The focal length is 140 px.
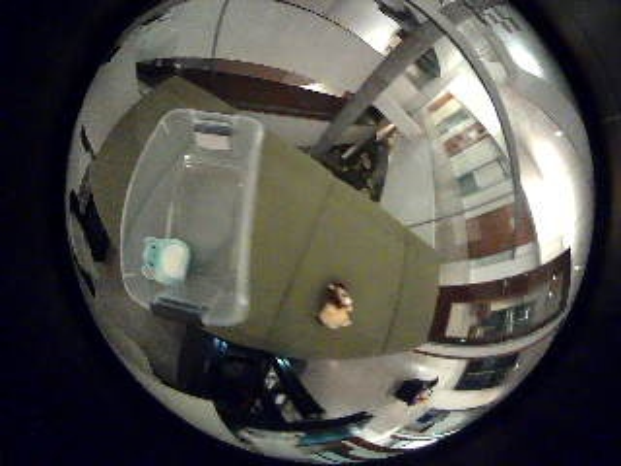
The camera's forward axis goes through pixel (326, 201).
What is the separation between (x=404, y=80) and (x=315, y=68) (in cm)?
386.7

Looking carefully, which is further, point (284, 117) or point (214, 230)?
point (284, 117)

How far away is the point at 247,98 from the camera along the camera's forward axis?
342.1 centimetres

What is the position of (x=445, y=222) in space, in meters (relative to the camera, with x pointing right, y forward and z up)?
(1.959, 2.024, -0.416)

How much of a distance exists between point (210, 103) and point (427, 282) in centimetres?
159.5

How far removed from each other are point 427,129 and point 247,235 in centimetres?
605.2

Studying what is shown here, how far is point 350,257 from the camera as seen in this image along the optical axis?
1.833ft

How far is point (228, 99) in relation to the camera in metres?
2.953

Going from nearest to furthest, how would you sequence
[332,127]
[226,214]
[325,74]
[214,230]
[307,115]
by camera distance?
1. [214,230]
2. [226,214]
3. [325,74]
4. [307,115]
5. [332,127]

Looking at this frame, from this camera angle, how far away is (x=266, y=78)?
378.1 cm

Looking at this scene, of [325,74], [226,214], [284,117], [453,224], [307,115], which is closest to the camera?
[226,214]

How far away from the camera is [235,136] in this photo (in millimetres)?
348

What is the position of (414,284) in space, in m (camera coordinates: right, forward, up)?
(0.504, 0.703, -0.516)

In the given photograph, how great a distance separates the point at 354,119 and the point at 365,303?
529.0cm

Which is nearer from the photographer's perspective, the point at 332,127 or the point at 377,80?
the point at 377,80

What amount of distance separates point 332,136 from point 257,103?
300.4 cm

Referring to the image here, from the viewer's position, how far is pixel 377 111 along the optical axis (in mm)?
5952

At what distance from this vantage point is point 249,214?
0.838 feet

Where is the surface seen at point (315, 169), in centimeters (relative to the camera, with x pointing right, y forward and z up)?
(-6.1, 61.2, 11.9)

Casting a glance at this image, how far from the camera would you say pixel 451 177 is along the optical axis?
279.3cm

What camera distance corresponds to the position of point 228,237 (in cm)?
36.0

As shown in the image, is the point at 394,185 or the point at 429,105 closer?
the point at 394,185

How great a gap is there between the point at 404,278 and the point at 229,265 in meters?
0.815
